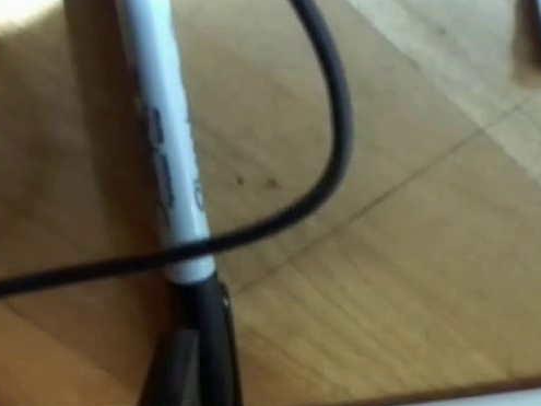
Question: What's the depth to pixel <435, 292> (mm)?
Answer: Around 208 millimeters.

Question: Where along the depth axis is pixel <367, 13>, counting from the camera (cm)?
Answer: Around 18.0 centimeters.

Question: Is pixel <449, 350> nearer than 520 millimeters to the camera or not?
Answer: Yes.

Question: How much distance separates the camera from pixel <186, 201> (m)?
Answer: Around 0.186 meters.

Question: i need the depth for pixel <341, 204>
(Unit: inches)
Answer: Around 7.8 inches.

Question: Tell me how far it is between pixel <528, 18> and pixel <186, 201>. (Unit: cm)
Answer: Around 8.6 centimeters.

